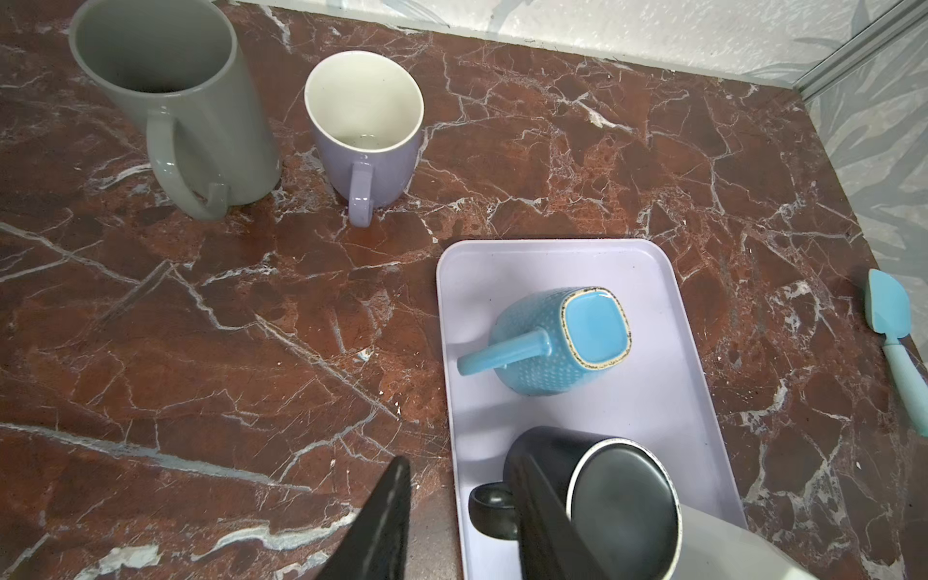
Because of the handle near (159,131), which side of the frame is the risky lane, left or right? left
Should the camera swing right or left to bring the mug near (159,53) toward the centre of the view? left
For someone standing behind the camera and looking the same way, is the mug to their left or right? left
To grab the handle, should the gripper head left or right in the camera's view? left
